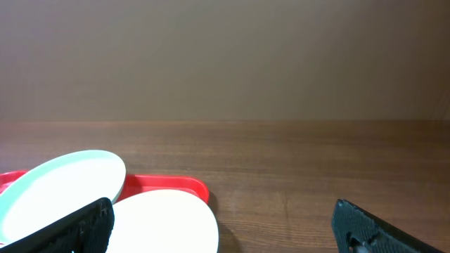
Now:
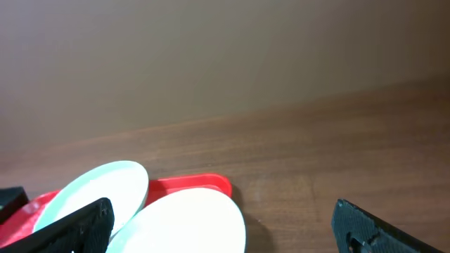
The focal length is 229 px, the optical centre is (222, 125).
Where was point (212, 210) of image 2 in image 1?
[187, 214]
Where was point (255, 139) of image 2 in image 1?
[237, 150]
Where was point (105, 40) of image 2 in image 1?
[102, 24]
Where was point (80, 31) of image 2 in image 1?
[78, 11]
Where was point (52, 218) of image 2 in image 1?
[13, 200]
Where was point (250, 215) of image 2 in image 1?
[223, 224]
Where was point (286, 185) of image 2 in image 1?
[262, 200]
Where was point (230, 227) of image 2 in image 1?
[202, 234]
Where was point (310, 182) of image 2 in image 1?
[285, 200]
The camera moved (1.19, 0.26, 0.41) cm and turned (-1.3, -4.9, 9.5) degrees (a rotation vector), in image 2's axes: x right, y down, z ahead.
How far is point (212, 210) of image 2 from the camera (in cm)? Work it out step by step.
In image 1: (187, 214)
Lens distortion: small
Without the rotation = (187, 214) rotated by (1.3, 4.9, -9.5) degrees = (221, 210)
Parallax in x = 221 - 212 = 9 px, too small to triangulate
Depth by eye ≈ 30.6 cm
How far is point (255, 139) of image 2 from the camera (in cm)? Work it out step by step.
In image 1: (237, 150)
Lens distortion: small
Without the rotation = (237, 150) rotated by (1.3, 4.9, -9.5) degrees = (260, 141)
Parallax in x = 260 - 255 = 5 px, too small to triangulate
Depth by eye ≈ 47.9 cm
